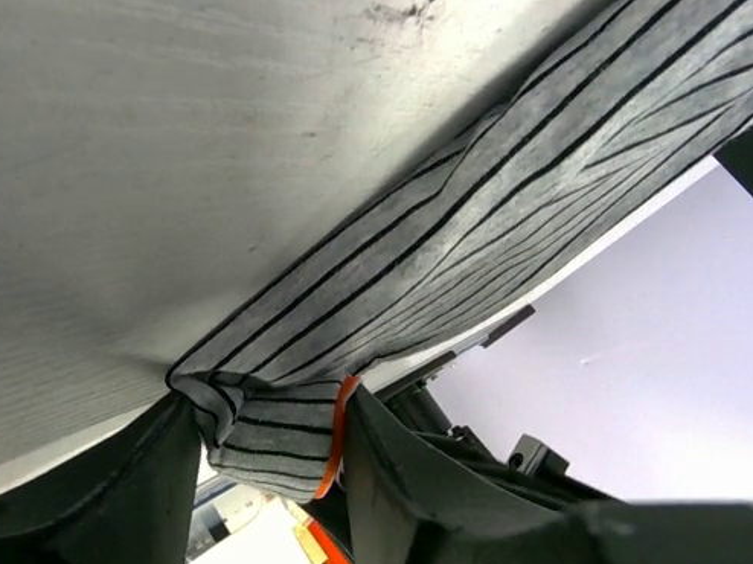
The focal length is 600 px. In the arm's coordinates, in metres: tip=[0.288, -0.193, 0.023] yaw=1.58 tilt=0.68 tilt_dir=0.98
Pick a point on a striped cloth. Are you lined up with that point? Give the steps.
Striped cloth: at (677, 67)
Where the gripper would land if lowered straight down: (272, 391)
Offset right in the picture ≈ 0.079 m
Offset up in the picture ≈ 0.068 m
Picture right, in the arm's axes = (cos(yaw), sin(yaw)) = (cos(1.58), sin(1.58)) = (-0.009, 1.000)
Picture up, in the arm's axes = (-sin(yaw), cos(yaw)) = (-1.000, -0.009)
Move = offset right × picture right + offset up × picture up = 0.079 × (-0.009, 1.000) + 0.068 × (-1.000, -0.009) = (-0.069, 0.078) m
New position = tip + move = (0.288, -0.193) + (-0.069, 0.078) = (0.219, -0.115) m
Length of the move = √((-0.069)² + 0.078²) = 0.104 m
Lined up (within 0.02 m)? 0.104 ≥ 0.02, so no
